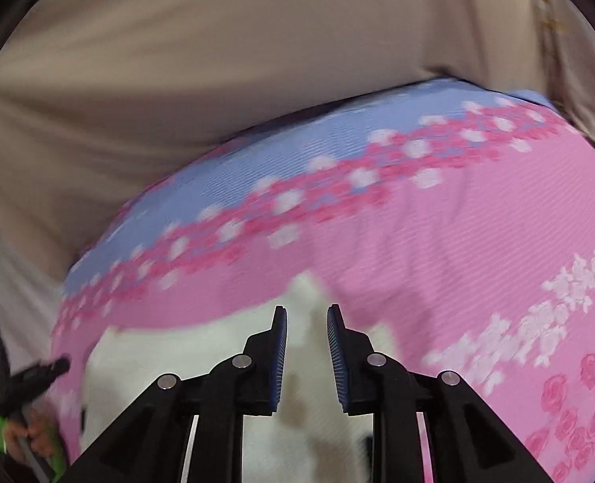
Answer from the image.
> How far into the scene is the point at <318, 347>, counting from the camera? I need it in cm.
20.2
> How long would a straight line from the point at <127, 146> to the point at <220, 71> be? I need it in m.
0.307
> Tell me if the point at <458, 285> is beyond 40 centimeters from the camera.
No
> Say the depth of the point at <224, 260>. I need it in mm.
323
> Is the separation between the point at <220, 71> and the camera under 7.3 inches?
No
